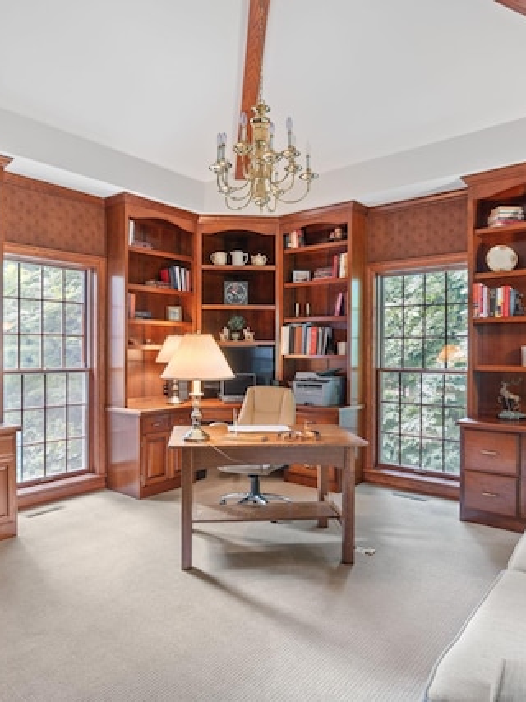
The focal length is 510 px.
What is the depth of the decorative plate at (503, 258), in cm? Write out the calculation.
Endpoints: (484, 258), (518, 258)
True size ≈ 27.3 cm
Size in the image = 518 − 484 = 34 px
Depth = focal length × true size / size in the image = 510 × 27.3 / 34 = 409.5 cm
